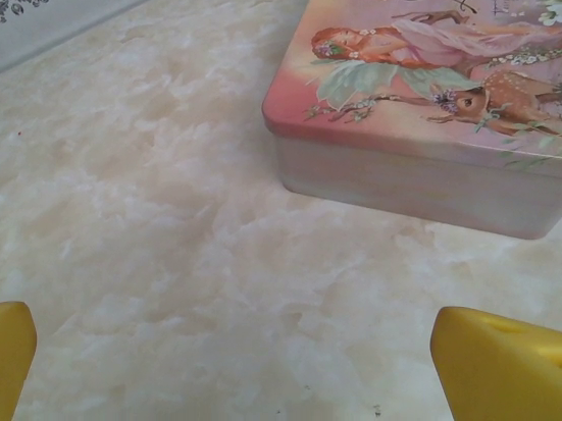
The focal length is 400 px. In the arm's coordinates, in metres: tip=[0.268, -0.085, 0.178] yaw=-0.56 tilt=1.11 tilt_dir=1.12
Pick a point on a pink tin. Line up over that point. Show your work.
Pink tin: pixel (419, 85)
Going straight down, the gripper lands at: (296, 416)
Gap right in the picture ~ 0.091 m
Gap up in the picture ~ 0.150 m
Picture right, in the arm's axes = (cos(yaw), sin(yaw)) = (cos(-0.56), sin(-0.56)) = (0.847, -0.531)
Picture up, in the arm's axes = (-sin(yaw), cos(yaw)) = (0.531, 0.847)
Move = gap right * picture right + gap up * picture up = 0.091 * (0.847, -0.531) + 0.150 * (0.531, 0.847) = (0.157, 0.079) m
Goal = tip + move = (0.268, -0.085) + (0.157, 0.079) = (0.425, -0.006) m
Length of the move = sqrt(0.157**2 + 0.079**2) = 0.176 m
Lined up before moving (within 0.02 m)? 0.176 >= 0.02, so no
